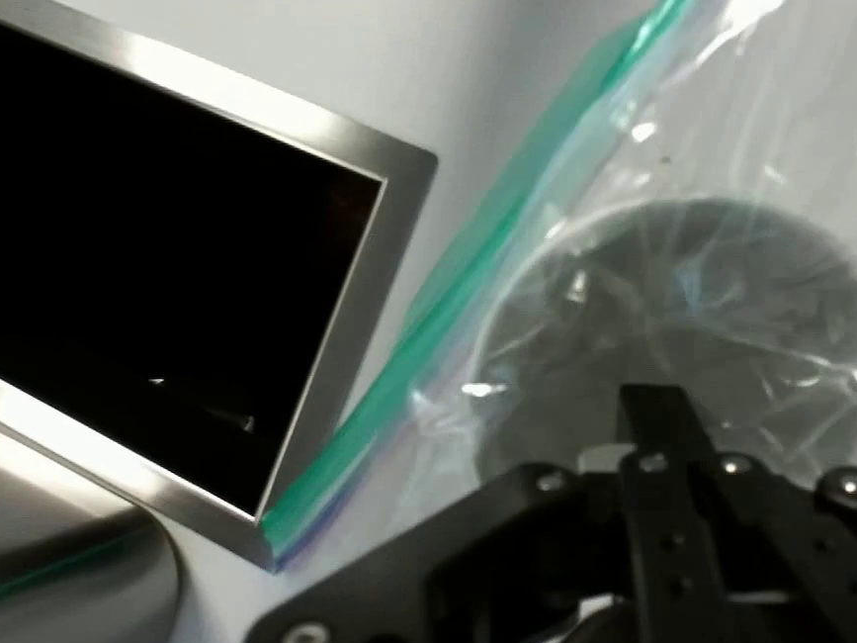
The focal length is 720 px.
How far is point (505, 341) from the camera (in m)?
0.180
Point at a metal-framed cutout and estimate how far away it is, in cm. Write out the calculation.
Pixel: (149, 219)
Edges: (20, 436), (176, 49)
Size in pixels = sqrt((176 - 20)^2 + (436 - 49)^2) = 417 px
Physical size: about 18.6 cm
Depth = focal length * physical size / size in pixels = 720 * 18.6 / 417 = 32.1 cm
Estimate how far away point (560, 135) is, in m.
0.269
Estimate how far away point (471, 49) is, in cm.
27.6
